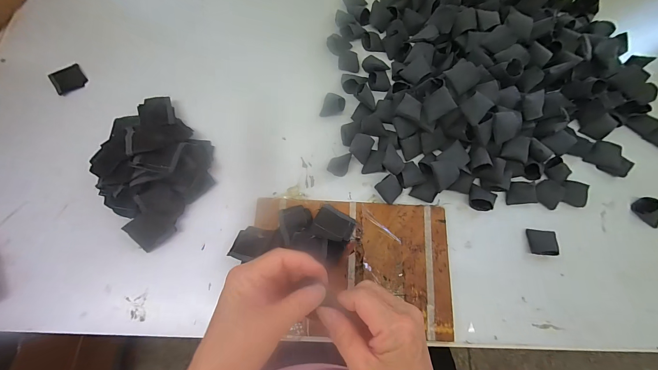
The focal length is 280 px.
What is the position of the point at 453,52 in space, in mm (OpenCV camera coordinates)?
(209, -223, 468)

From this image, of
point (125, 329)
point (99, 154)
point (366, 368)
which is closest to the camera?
point (366, 368)

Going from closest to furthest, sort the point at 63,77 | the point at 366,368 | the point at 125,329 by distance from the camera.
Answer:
the point at 366,368, the point at 125,329, the point at 63,77

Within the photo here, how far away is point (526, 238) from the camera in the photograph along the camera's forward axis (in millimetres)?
407

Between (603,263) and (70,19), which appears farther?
(70,19)

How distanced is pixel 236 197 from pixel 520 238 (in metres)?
0.42

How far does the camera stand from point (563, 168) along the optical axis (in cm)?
42.8

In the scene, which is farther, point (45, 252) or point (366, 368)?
point (45, 252)

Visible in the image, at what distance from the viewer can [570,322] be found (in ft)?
1.25

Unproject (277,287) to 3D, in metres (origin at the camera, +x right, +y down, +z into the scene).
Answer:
(-0.040, 0.079, 0.215)

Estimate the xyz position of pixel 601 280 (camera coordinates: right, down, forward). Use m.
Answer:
(0.392, 0.137, 0.401)

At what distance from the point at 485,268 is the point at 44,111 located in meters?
0.72

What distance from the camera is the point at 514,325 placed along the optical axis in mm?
375

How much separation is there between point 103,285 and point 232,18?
513 millimetres

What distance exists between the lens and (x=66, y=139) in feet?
1.43

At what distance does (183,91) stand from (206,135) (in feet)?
0.39

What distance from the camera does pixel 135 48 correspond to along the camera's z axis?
1.625 ft

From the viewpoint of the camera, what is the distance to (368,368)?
0.651ft

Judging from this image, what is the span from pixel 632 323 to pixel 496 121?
1.116 feet

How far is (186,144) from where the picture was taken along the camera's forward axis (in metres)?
0.41

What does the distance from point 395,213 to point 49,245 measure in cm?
48.8

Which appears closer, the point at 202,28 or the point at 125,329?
the point at 125,329

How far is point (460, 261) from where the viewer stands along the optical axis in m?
0.40
